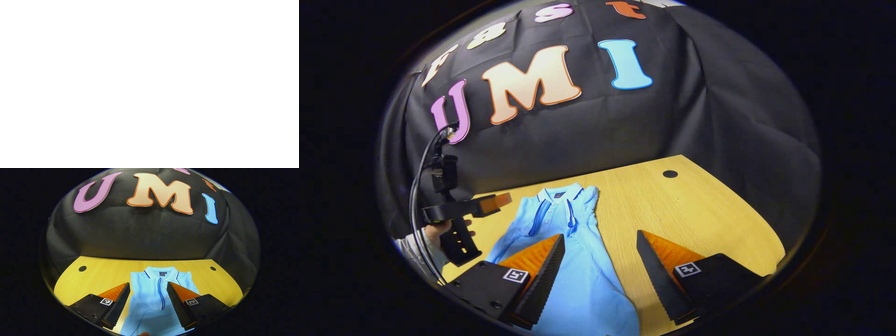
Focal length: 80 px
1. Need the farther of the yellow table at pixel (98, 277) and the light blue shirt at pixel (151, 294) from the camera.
The yellow table.
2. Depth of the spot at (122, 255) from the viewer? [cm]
Around 39.5 cm.
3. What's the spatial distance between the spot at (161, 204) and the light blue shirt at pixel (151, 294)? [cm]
Around 40.0 cm.
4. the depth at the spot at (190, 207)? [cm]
Around 26.4 cm.
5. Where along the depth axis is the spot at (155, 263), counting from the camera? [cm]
Around 41.7 cm.
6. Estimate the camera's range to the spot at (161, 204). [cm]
Around 25.6 cm.
